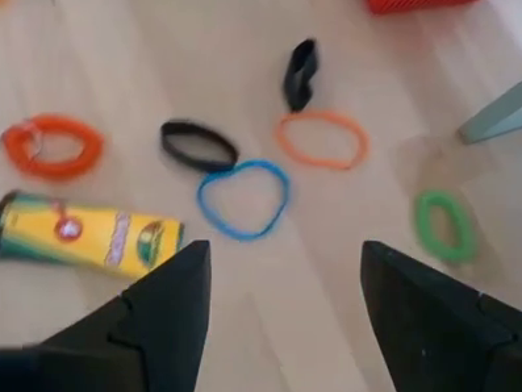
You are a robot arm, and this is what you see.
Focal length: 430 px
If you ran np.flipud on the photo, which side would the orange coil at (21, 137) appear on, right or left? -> Left.
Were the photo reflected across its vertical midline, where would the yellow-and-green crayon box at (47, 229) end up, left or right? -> Right.
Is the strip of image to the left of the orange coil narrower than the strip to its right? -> Yes.
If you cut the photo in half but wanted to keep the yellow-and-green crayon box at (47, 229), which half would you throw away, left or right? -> Right.
